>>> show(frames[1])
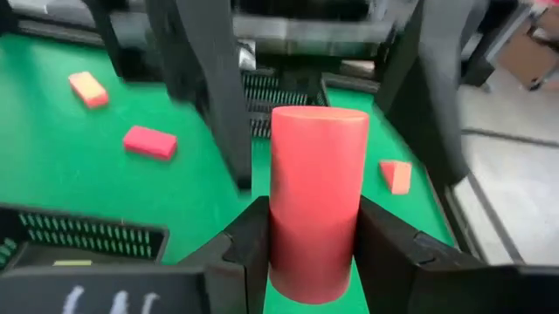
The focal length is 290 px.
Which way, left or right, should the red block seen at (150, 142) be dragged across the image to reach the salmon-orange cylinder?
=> right
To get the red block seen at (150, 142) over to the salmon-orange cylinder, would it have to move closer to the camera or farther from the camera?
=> closer
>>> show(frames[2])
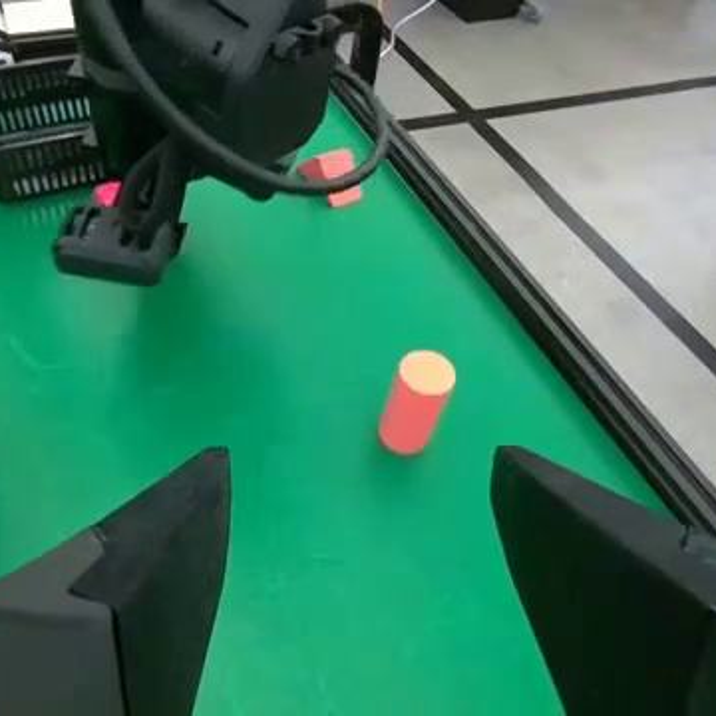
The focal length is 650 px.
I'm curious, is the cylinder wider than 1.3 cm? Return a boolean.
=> true
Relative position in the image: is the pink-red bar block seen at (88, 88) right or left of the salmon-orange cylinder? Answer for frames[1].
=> left
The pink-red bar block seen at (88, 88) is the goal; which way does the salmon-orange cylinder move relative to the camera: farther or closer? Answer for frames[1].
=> farther
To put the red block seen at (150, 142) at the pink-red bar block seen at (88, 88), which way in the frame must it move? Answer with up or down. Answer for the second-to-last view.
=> up
